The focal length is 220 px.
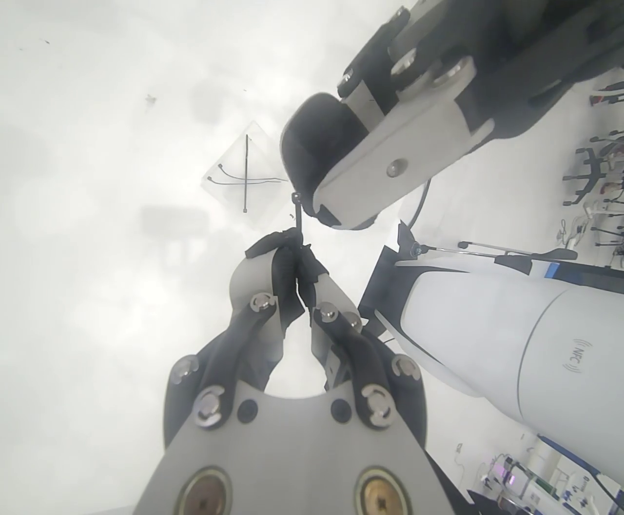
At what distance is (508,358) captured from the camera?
29.8cm

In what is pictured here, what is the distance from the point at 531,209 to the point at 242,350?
127.39 inches

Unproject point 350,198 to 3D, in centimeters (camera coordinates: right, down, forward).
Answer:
(1.9, -2.2, 8.3)

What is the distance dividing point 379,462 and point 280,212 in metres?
0.303

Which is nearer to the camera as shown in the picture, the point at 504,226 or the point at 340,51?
the point at 340,51

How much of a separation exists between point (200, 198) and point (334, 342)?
0.264 m

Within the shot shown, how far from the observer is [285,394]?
1.317 ft

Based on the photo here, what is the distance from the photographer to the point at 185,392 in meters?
0.066

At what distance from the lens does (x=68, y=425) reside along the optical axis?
262 millimetres

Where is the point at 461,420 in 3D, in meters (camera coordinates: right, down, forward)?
(1.670, 1.704, 2.245)

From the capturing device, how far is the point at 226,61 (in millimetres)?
260

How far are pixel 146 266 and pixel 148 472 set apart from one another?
305mm

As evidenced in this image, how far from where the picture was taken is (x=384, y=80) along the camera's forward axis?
9.9 cm

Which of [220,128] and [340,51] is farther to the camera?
[340,51]

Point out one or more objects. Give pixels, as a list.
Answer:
- black zip tie (298,211)

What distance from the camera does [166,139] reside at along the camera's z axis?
250mm

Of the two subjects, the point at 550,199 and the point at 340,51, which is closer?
the point at 340,51

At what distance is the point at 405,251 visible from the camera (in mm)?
923
